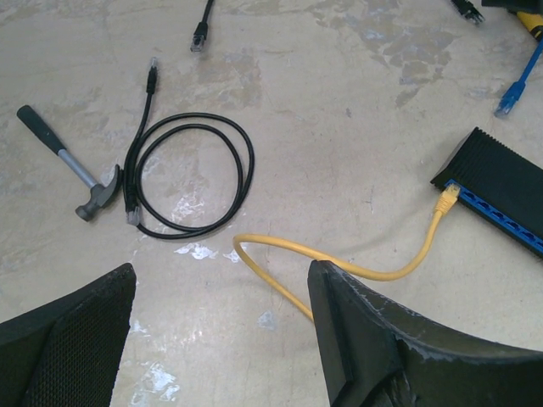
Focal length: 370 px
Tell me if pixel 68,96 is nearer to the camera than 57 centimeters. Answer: Yes.
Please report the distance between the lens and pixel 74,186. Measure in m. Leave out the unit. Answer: 0.381
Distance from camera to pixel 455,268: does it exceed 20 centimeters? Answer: Yes.
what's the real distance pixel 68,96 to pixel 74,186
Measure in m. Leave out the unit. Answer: 0.118
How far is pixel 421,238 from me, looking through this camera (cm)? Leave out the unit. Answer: 36.1
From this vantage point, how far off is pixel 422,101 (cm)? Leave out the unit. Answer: 40.6
